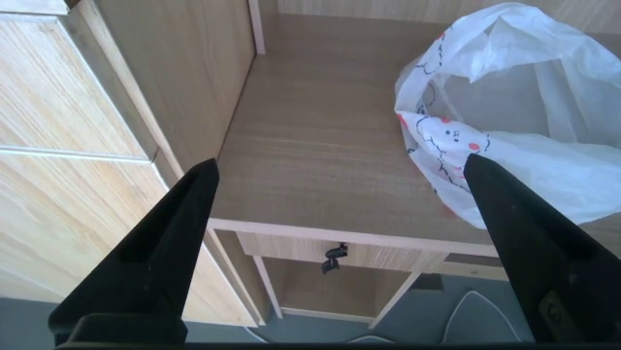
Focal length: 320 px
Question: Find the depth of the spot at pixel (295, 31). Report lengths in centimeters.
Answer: Approximately 62cm.

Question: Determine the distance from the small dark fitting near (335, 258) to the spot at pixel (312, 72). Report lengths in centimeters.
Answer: Estimated: 31cm.

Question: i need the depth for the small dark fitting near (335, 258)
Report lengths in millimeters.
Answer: Roughly 429mm from the viewpoint.

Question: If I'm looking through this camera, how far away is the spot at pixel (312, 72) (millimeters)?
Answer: The depth is 547mm.

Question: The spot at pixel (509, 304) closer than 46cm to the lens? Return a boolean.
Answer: False

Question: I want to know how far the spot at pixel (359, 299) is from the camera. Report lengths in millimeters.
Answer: Its depth is about 894mm.

